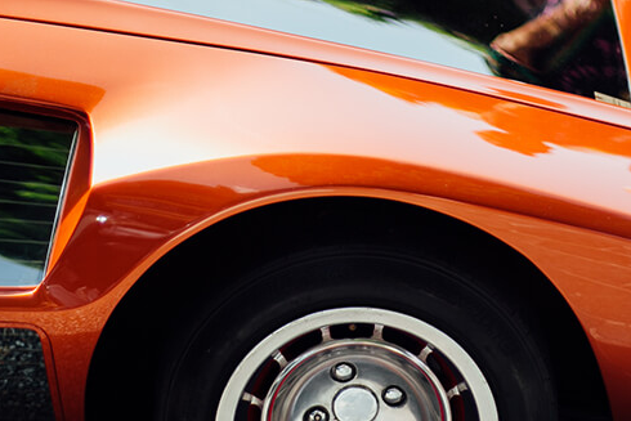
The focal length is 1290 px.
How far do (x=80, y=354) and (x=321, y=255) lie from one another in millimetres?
375

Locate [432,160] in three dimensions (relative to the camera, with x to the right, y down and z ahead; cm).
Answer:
(16, -7, 180)

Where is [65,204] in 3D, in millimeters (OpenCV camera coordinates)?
(-350, -9, 1829)

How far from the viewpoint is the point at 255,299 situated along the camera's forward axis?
1.85 metres

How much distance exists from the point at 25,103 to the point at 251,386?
0.52m

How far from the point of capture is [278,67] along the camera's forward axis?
74.6 inches

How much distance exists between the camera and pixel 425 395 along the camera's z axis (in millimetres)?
1907

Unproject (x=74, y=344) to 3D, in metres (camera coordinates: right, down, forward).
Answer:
(-0.34, 0.19, 1.87)

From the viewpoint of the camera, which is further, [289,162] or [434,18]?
[434,18]

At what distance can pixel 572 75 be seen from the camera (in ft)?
6.71

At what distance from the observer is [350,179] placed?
5.89 ft

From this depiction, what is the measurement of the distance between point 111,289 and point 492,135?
1.92 feet

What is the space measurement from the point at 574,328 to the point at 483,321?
0.23 meters

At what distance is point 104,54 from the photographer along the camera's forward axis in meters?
1.84

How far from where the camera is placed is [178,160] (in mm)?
1794

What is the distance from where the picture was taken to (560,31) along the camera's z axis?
2.19 meters

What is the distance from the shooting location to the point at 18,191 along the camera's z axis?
1.84 metres

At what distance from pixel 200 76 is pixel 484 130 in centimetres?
42

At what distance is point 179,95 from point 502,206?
1.58 ft
